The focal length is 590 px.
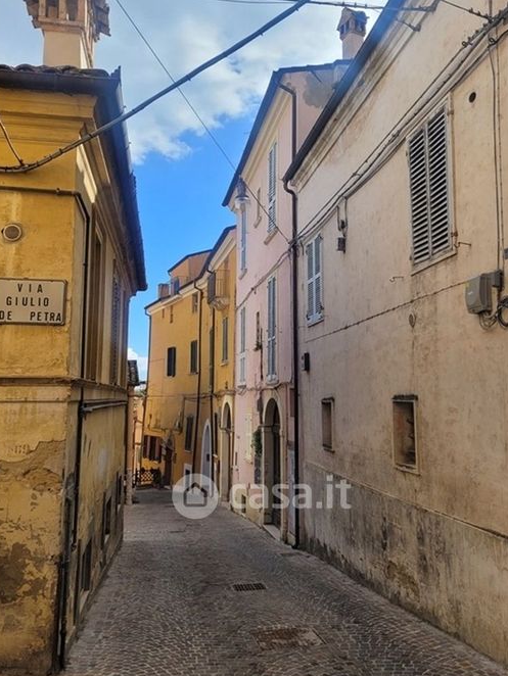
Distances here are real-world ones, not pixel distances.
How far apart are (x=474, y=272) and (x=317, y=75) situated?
952 centimetres

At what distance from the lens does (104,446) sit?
28.4 feet

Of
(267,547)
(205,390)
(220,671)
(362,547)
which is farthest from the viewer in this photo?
(205,390)

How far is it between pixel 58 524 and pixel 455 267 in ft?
15.1

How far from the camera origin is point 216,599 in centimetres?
782

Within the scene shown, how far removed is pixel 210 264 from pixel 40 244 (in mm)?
21629

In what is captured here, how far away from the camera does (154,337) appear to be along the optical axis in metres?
36.7

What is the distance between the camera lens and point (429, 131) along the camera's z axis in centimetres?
677

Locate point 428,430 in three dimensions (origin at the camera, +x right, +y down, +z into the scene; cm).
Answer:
(198, 105, 669)

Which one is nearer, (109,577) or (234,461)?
(109,577)

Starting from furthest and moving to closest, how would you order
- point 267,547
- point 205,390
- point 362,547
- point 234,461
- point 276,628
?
point 205,390 → point 234,461 → point 267,547 → point 362,547 → point 276,628

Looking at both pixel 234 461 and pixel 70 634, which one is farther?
pixel 234 461

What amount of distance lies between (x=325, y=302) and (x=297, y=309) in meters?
1.96

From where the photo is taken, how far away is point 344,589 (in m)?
8.27

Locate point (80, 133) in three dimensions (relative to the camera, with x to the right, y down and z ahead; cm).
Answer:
(-165, -195, 560)

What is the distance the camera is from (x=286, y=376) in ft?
44.1

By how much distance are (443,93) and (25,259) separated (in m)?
4.76

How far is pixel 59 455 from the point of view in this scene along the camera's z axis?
5.34 meters

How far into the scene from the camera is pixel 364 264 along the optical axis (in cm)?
883

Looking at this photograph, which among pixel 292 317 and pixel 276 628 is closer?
pixel 276 628

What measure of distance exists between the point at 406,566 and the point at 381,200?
189 inches

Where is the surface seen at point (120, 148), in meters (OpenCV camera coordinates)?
(-1.54, -2.19, 6.77)

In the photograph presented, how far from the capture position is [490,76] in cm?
549
